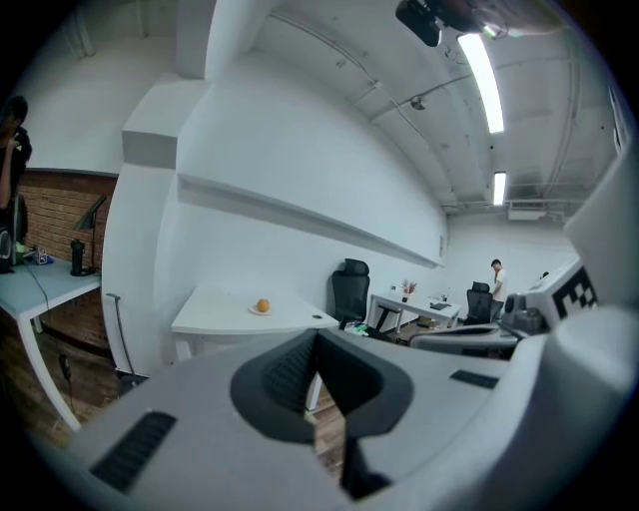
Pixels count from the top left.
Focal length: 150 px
Question: How far away from the viewer does the surface at (380, 262) sit?
Answer: About 1.99 metres.

Question: Quick check: how far is the surface at (292, 237) from the surface at (250, 235)?
Answer: About 0.35 metres.

Question: For this photo, is the surface at (250, 235) or the surface at (292, 237) closer to the camera?
Answer: The surface at (250, 235).

Question: does the surface at (393, 129) sit closer to the lens than the surface at (322, 178) does
Write 1 for yes and 0 for no.
Answer: 0

Question: Now determine: the surface at (424, 208) or the surface at (234, 308), which is farther from the camera?
Answer: The surface at (424, 208).

Question: Between the surface at (424, 208) and the surface at (322, 178), how far is it?
Answer: About 2.50 metres.

